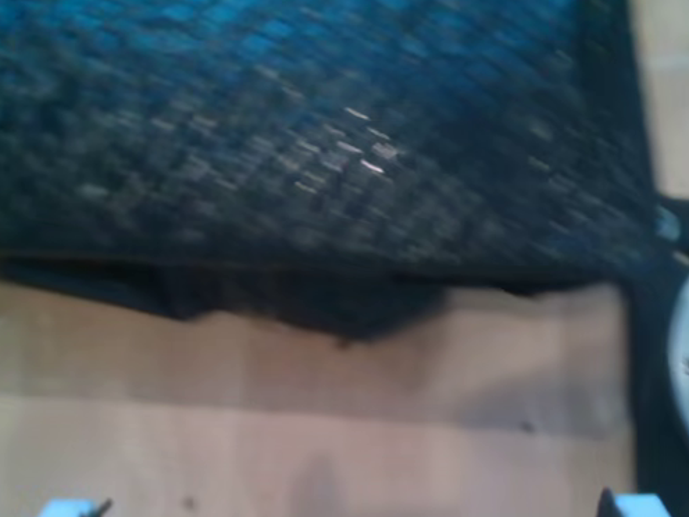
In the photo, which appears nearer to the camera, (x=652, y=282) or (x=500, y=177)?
(x=500, y=177)

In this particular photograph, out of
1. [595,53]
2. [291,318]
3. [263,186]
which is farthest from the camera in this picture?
[291,318]

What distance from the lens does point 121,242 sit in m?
0.25

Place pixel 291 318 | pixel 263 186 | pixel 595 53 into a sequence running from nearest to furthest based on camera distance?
pixel 263 186 → pixel 595 53 → pixel 291 318

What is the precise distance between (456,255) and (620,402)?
12.2 cm

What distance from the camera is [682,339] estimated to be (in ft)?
1.05

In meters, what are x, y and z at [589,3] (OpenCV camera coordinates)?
(0.081, -0.084, 0.282)

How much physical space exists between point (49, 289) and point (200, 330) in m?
0.06

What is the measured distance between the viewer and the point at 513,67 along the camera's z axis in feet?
0.87

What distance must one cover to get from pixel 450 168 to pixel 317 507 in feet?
0.45

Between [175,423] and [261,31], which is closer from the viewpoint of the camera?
[261,31]

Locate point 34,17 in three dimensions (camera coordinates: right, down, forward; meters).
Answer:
(-0.097, -0.075, 0.273)

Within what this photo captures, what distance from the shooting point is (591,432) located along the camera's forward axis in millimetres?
320

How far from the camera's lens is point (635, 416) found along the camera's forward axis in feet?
1.05

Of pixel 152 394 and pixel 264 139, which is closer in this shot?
pixel 264 139

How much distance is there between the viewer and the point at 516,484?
1.025ft

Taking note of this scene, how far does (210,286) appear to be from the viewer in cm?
32.2

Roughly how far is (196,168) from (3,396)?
0.14m

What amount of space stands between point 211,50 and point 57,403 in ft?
0.48

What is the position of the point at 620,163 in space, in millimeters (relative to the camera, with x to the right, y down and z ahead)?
(84, -29, 257)

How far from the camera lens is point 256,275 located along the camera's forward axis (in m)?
0.30

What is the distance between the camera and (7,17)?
0.27m

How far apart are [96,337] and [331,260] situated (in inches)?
5.07
